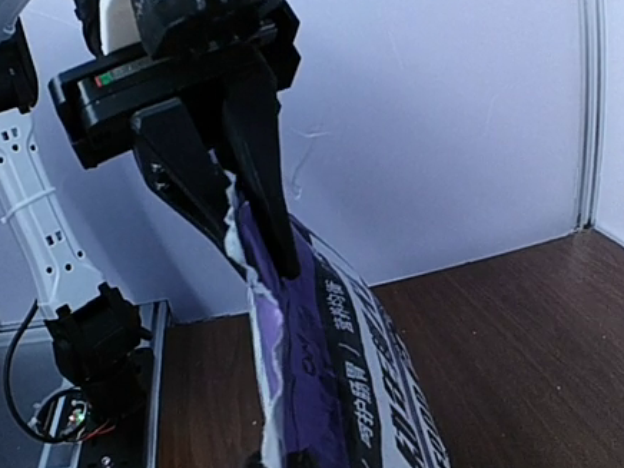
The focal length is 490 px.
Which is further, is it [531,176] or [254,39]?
[531,176]

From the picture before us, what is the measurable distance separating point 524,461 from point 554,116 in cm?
54.4

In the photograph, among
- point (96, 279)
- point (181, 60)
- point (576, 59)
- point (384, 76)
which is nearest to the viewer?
point (181, 60)

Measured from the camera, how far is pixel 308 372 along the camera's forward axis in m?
0.139

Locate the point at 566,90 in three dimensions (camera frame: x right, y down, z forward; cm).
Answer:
(41.3, -22.4, 68.9)

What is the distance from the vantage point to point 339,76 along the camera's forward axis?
1.998 ft

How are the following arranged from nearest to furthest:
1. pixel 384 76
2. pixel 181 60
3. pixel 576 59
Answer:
pixel 181 60, pixel 384 76, pixel 576 59

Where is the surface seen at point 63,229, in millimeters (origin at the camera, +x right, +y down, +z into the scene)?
(-226, -2, 405)

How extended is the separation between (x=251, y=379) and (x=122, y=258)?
266 millimetres

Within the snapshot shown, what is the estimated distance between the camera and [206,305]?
70.3cm

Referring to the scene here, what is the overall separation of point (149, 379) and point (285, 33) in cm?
46.1

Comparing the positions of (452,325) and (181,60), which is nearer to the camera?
(181,60)

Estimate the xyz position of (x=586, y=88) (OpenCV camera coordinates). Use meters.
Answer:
(0.455, -0.232, 0.690)

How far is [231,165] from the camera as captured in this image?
183mm

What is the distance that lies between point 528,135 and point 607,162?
0.161 m

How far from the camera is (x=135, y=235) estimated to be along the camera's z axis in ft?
2.094

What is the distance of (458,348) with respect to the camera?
1.746 ft

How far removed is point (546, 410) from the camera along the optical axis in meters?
0.426

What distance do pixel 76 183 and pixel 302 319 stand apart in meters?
0.538

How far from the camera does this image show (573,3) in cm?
63.2

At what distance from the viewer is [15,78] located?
372 millimetres

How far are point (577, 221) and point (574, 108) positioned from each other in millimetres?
206
